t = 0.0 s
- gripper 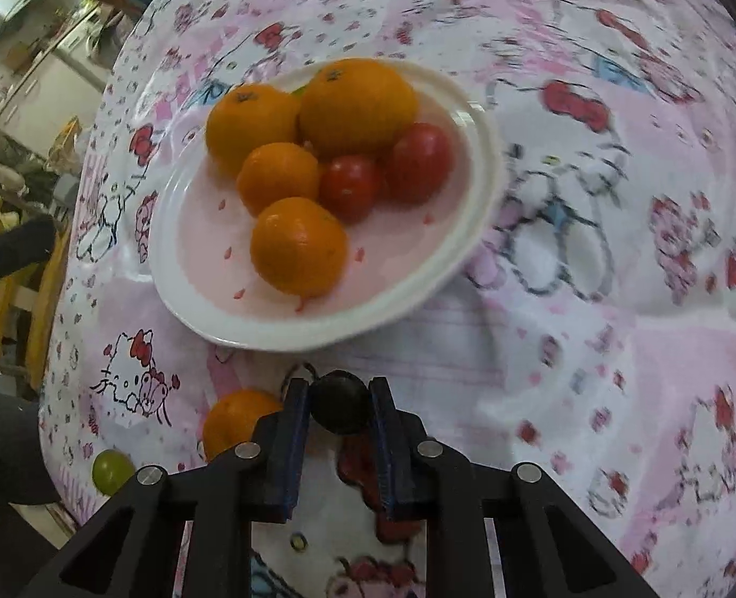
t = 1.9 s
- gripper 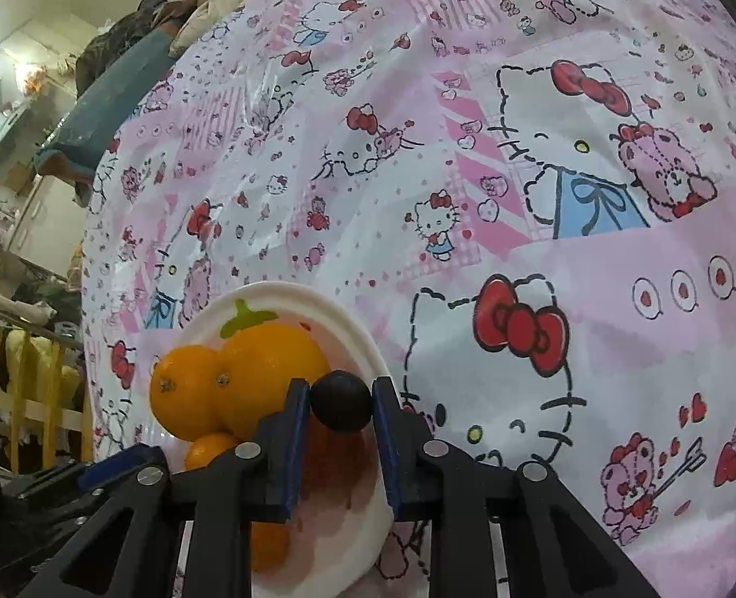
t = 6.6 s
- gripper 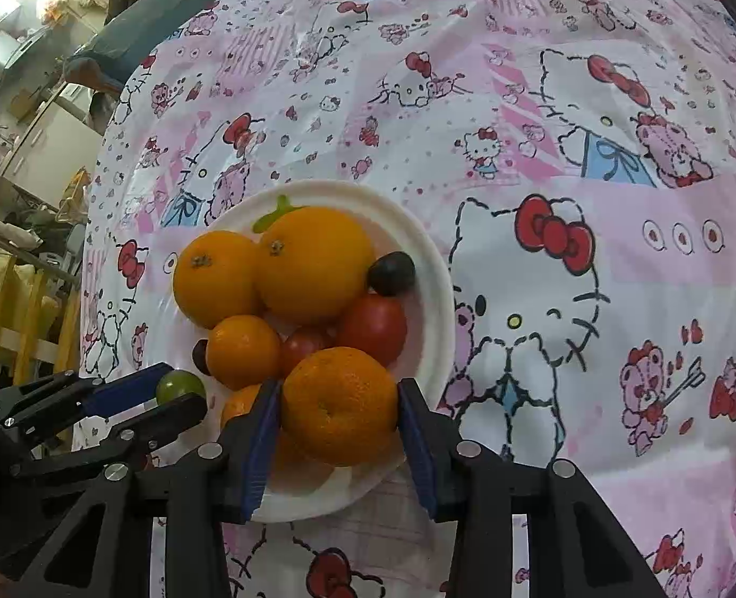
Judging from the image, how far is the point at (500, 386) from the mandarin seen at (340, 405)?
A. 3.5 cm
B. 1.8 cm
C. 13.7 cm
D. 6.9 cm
D

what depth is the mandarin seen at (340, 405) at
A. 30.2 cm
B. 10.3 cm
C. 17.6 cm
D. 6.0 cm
B

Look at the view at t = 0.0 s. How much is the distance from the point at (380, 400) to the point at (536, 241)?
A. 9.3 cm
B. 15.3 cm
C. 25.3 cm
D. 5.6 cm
A

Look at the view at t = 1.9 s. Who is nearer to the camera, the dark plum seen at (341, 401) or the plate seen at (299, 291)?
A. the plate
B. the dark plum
B

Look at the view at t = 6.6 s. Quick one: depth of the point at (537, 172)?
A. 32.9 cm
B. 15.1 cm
B

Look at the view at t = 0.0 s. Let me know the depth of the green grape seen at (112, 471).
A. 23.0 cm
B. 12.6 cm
B

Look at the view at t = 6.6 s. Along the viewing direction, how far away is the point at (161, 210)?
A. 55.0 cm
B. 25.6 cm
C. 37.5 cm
B

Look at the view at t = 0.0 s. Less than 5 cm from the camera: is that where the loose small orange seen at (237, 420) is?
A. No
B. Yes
A

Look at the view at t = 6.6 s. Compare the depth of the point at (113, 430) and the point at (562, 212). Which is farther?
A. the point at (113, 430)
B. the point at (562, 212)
B

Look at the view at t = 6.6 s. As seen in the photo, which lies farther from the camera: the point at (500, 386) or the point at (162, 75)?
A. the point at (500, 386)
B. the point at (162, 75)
B

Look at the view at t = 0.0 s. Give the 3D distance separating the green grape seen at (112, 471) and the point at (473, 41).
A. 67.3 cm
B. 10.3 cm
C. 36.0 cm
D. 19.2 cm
C

